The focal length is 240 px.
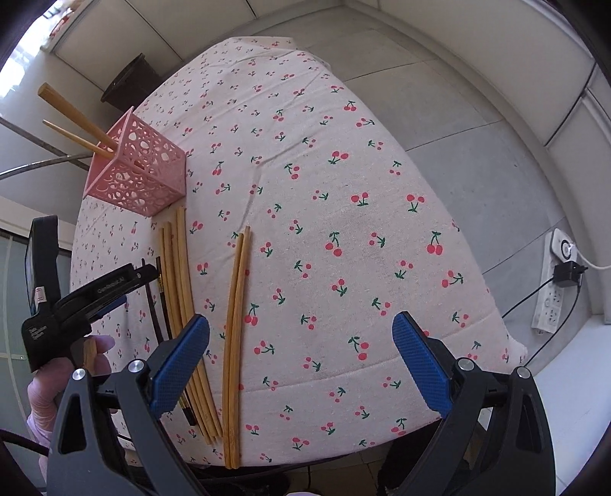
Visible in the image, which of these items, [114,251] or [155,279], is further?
[114,251]

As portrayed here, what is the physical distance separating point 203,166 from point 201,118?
89mm

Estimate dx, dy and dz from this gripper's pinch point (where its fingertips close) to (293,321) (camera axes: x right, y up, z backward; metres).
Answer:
(-0.007, -0.015, -0.043)

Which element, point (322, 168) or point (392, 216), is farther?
point (322, 168)

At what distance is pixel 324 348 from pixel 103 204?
43.9cm

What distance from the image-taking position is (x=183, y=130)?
0.266m

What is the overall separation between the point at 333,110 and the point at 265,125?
7.3 cm

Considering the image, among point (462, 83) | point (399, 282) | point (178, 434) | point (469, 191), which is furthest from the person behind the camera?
point (462, 83)

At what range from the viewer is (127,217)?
0.272 m

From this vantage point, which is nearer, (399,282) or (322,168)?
(399,282)

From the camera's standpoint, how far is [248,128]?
0.229 meters

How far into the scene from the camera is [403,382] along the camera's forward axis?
0.452 ft

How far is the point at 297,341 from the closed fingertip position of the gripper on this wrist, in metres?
0.049

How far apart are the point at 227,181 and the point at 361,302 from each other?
16.9cm

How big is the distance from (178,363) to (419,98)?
67.4cm

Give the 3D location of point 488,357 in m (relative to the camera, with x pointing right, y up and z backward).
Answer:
(0.138, -0.078, -0.120)

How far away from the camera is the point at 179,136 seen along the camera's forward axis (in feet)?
0.876

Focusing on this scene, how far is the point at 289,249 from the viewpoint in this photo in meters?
0.185

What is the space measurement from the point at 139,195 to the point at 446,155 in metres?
0.549

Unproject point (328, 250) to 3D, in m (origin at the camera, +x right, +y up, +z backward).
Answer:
(0.021, 0.002, -0.176)

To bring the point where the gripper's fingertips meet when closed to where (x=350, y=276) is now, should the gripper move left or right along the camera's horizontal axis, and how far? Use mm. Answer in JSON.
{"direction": "right", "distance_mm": 34}

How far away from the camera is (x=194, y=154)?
9.74 inches

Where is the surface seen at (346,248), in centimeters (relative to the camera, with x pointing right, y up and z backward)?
(3.3, 0.3, -17.2)

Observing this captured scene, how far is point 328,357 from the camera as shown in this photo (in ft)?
0.519

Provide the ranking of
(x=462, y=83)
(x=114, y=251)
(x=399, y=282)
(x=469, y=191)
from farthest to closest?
(x=462, y=83)
(x=469, y=191)
(x=114, y=251)
(x=399, y=282)

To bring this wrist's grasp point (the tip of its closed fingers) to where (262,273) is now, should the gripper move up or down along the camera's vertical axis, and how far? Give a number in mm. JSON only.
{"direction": "up", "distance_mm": 19}

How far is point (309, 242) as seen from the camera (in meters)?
0.181
